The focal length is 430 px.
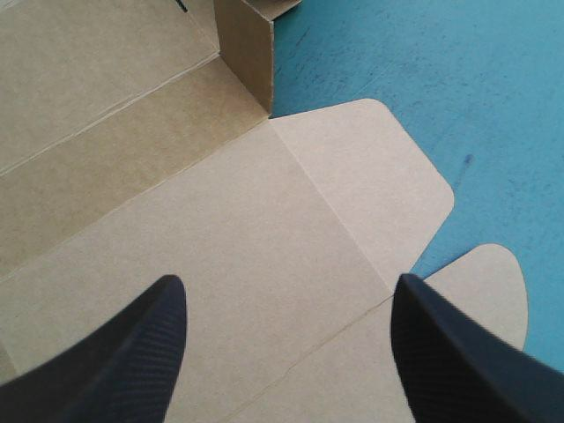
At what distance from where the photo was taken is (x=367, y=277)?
0.35 meters

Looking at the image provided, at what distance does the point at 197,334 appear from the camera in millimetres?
343

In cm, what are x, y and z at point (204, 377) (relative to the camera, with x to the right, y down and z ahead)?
(-5.8, 14.2, 33.3)

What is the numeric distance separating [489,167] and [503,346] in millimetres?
332

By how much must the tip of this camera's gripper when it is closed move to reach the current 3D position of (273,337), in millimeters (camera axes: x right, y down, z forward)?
(-7, 83, 218)

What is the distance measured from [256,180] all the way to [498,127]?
222 mm

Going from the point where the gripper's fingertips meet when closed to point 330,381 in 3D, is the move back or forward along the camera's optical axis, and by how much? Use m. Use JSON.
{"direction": "forward", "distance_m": 0.207}

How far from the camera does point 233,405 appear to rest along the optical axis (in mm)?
326

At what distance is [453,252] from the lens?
14.12 inches

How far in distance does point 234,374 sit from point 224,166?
0.17 meters

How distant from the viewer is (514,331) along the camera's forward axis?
1.105 ft

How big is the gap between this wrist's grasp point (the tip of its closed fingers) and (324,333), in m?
0.23

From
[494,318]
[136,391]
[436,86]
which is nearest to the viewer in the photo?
[136,391]

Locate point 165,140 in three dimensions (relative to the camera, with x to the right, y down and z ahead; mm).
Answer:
(-106, -46, 399)

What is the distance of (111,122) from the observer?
0.41 m

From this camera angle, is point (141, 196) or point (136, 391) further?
point (141, 196)

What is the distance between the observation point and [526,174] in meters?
0.38

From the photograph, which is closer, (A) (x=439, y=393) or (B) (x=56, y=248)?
(A) (x=439, y=393)

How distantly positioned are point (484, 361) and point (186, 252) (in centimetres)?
31.0

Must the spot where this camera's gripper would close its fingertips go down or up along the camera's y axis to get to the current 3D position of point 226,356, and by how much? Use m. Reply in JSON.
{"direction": "down", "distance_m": 0.096}

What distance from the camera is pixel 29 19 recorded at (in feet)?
1.47

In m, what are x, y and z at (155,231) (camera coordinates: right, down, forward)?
(-0.107, 0.034, 0.371)

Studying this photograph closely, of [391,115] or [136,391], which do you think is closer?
[136,391]

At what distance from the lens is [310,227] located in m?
0.37

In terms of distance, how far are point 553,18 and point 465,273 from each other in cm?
27.5

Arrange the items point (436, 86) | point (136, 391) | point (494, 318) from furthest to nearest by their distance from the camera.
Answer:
point (436, 86) → point (494, 318) → point (136, 391)

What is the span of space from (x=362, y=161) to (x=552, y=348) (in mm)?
204
